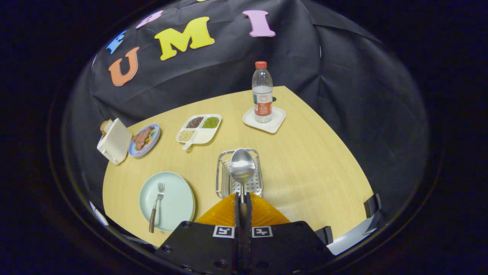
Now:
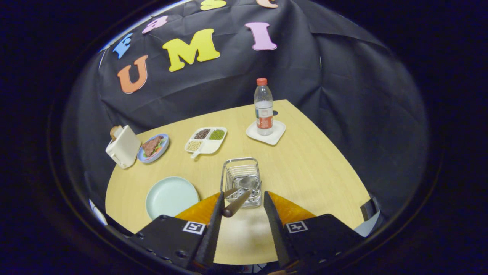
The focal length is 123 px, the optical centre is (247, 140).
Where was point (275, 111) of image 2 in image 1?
[274, 97]
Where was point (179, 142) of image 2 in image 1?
[170, 132]
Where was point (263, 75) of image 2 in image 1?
[261, 60]
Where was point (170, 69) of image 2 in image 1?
[162, 58]
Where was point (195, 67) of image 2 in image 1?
[188, 55]
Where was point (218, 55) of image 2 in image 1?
[212, 41]
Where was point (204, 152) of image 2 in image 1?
[197, 142]
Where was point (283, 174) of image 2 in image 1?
[284, 166]
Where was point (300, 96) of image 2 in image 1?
[298, 83]
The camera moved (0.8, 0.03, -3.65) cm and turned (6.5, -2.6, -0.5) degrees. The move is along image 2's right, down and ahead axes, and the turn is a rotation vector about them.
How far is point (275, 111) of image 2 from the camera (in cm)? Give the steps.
Match in image 1: (274, 97)
Lens distortion: too large to triangulate
Depth by eye ≈ 60.6 cm
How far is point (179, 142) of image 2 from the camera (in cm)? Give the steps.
Match in image 1: (170, 132)
Lens distortion: too large to triangulate
Depth by eye ≈ 51.5 cm
